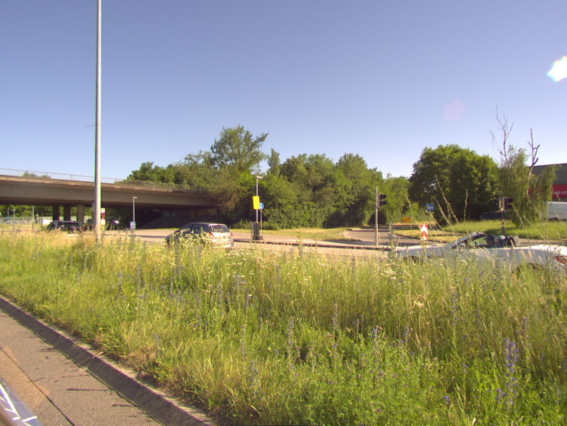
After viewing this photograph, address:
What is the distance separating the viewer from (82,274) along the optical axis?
8196 millimetres

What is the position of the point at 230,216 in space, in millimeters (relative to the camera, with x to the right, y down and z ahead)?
(-8545, 530, 57107)

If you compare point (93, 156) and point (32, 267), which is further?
point (93, 156)

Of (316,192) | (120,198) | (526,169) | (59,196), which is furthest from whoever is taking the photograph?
(316,192)

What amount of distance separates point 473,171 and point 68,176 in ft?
173

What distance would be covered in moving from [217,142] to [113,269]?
169ft

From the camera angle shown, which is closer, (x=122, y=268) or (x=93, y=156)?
(x=122, y=268)

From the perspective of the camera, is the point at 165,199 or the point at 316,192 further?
the point at 316,192

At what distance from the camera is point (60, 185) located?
146ft

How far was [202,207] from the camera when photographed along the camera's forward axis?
71.3 meters

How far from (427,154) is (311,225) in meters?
25.1

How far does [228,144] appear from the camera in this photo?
58.8 metres

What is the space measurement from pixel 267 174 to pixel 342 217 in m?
19.3

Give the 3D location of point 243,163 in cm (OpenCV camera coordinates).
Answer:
(-684, -831, 6093)

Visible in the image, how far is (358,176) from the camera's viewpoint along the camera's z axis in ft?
238

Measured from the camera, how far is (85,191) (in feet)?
160

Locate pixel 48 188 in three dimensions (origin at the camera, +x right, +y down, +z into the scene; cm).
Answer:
(-3056, -306, 4564)

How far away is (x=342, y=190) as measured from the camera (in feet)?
215

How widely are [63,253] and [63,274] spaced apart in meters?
1.78

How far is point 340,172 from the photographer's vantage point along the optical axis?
66.2 metres

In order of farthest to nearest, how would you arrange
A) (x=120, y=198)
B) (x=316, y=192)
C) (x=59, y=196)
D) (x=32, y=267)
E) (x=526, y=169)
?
(x=316, y=192), (x=120, y=198), (x=59, y=196), (x=526, y=169), (x=32, y=267)

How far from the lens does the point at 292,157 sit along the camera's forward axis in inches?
2795

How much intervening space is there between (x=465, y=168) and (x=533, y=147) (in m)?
15.5
